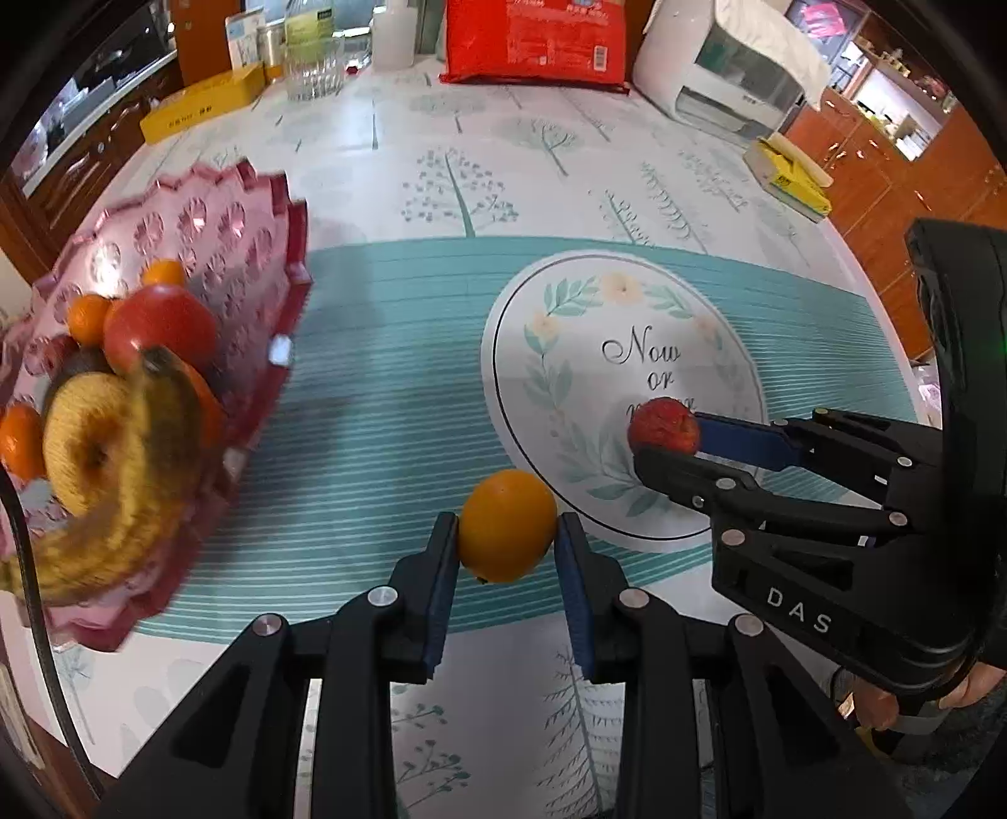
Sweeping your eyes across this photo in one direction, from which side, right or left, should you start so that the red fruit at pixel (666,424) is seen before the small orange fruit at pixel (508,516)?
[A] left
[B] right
B
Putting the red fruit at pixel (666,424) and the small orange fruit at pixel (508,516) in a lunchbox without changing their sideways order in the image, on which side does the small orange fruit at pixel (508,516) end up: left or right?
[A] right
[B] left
B
